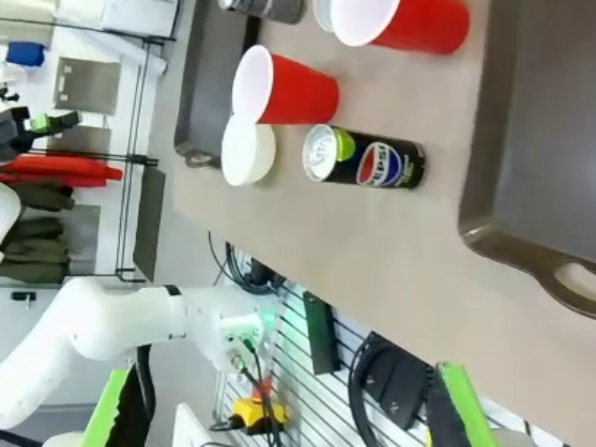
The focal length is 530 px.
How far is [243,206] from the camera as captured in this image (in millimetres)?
859

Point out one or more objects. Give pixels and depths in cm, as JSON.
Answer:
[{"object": "can", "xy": [364, 157], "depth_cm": 46.9}]

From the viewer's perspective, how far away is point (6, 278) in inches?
158.74

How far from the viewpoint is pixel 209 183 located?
0.991m

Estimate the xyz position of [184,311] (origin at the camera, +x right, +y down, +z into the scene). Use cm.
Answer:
(-21.8, 17.1, 100.0)

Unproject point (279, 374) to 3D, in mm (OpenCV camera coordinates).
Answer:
(-35, 298, 1015)

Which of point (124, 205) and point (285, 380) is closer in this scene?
point (285, 380)

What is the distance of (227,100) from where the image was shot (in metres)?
0.918

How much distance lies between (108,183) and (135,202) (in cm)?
31.2

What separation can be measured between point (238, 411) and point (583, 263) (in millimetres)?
785

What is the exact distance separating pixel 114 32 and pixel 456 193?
15.144 feet

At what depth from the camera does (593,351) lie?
1.146 ft

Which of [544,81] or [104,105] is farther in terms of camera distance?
[104,105]

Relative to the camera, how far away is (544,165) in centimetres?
39.4

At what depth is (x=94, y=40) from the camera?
4.289 meters

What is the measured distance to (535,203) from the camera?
0.402 meters

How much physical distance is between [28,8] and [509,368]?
186.45 inches

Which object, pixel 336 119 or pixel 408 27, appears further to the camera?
pixel 336 119
